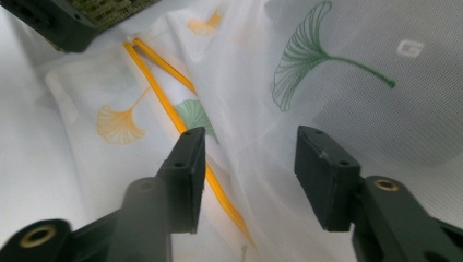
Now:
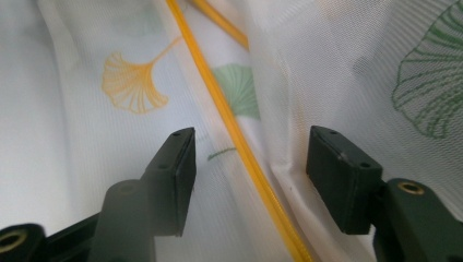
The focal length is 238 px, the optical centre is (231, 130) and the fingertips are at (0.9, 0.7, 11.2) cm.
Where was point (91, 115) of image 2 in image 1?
[91, 152]
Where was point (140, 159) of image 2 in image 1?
[133, 176]
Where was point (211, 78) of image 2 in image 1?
[173, 112]
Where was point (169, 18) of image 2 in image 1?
[140, 74]
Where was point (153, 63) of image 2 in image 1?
[132, 109]
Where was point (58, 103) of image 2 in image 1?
[66, 148]
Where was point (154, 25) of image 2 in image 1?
[130, 81]
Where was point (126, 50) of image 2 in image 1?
[112, 103]
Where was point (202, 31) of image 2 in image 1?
[163, 81]
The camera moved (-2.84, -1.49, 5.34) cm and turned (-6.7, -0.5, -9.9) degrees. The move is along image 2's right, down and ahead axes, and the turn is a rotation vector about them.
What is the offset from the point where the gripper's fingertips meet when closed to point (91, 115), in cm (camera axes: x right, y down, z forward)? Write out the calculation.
Same point in image 1: (91, 152)
Lens distortion: small
Corrected for the turn = (91, 152) rotated by (6.7, 0.5, 9.9) degrees = (94, 100)
Disparity in y = 100 - 115 = -15 px
Pixels from centre = 100 - 130 = -30 px
Depth = (focal length * move down - pixels from centre * move ahead) / disparity = (238 * (-1.49) - (-30) * 5.34) / (-15) = (-354.62 - (-160.2)) / (-15) = -194.42 / (-15) = 13.0 cm
Right of the camera = (x - centre x) * depth / focal length = (91 - 231) * 13.0 / 238 = -7.6 cm
Down from the camera = (y - centre y) * depth / focal length = (115 - 130) * 13.0 / 238 = -0.8 cm
From the fingertips = (right, down, depth) - fingertips = (-7.6, -0.8, 13.0) - (0.9, 0.7, 11.2) = (-8.5, -1.5, 1.8) cm
Between the fingers? no
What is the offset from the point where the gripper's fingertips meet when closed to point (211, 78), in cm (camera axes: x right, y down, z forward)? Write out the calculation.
Same point in image 1: (173, 112)
Lens distortion: small
Corrected for the turn = (173, 112) rotated by (6.7, 0.5, 9.9) degrees = (181, 74)
Disparity in x = 181 - 211 = -30 px
Pixels from centre = 181 - 231 = -50 px
Depth = (focal length * move right - pixels from centre * move ahead) / disparity = (238 * (-2.84) - (-50) * 5.34) / (-30) = (-675.92 - (-267)) / (-30) = -408.92 / (-30) = 13.6 cm
Right of the camera = (x - centre x) * depth / focal length = (211 - 231) * 13.6 / 238 = -1.1 cm
Down from the camera = (y - centre y) * depth / focal length = (78 - 130) * 13.6 / 238 = -3.0 cm
From the fingertips = (right, down, depth) - fingertips = (-1.1, -3.0, 13.6) - (0.9, 0.7, 11.2) = (-2.0, -3.7, 2.4) cm
Between the fingers? no
